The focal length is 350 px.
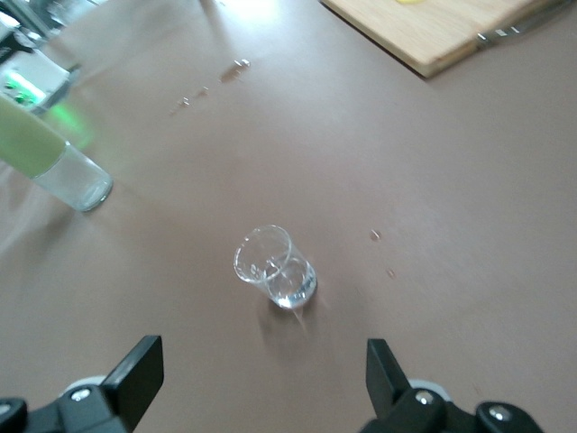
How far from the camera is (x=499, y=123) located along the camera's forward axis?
0.31 m

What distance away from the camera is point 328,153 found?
380mm

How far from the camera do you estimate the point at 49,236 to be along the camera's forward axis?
526mm

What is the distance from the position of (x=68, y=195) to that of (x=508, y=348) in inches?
21.46

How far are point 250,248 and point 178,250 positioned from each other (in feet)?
0.34

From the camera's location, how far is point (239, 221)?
0.38 metres

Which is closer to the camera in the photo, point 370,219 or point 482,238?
point 482,238

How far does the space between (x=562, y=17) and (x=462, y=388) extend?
0.38 metres

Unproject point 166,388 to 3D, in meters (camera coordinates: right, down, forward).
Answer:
(-0.107, 0.147, 0.299)

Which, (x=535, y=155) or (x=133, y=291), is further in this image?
(x=133, y=291)

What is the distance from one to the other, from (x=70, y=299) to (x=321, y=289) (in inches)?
12.68

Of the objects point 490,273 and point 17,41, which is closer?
point 490,273

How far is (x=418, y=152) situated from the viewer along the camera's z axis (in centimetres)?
33.1

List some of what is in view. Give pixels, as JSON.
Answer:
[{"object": "small clear glass cup", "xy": [276, 267]}]

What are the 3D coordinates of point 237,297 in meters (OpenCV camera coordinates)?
(-0.049, 0.073, 0.323)

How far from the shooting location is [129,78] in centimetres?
77.5

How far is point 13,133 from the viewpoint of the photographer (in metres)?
0.42

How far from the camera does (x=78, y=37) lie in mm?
1230
